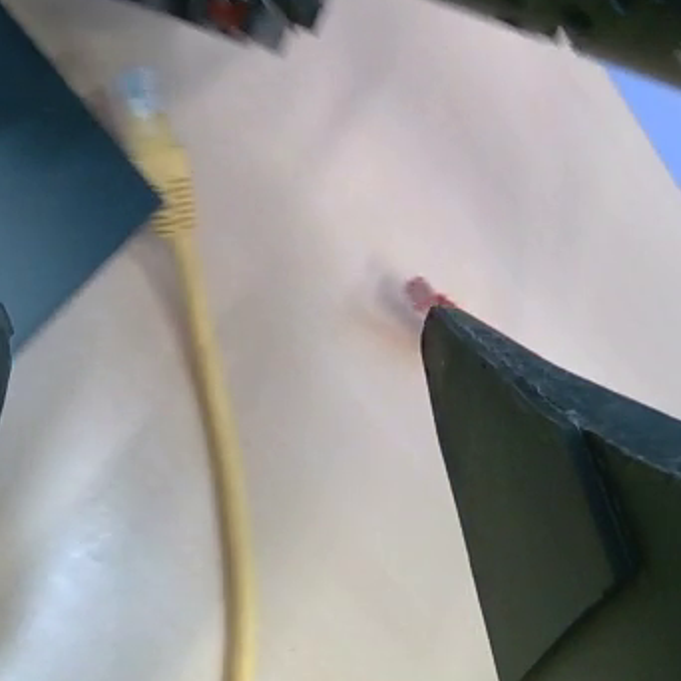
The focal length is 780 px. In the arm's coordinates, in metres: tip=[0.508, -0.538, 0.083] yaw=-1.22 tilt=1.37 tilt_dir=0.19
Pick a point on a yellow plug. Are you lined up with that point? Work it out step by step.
Yellow plug: pixel (156, 154)
Spot straight below the gripper: (96, 372)
Gap right in the picture ≈ 0.012 m
Gap up in the picture ≈ 0.062 m
Picture right, in the arm's axes = (cos(yaw), sin(yaw)) = (cos(-1.22), sin(-1.22)) = (0.344, -0.939)
Picture up, in the arm's axes = (-sin(yaw), cos(yaw)) = (0.939, 0.344)
Move = gap right * picture right + gap up * picture up = 0.012 * (0.344, -0.939) + 0.062 * (0.939, 0.344) = (0.062, 0.010) m
Target = tip + move = (0.508, -0.538) + (0.062, 0.010) = (0.570, -0.528) m
Distance to move = sqrt(0.062^2 + 0.010^2) = 0.063 m
Lined up (within 0.02 m)? 0.063 >= 0.02, so no
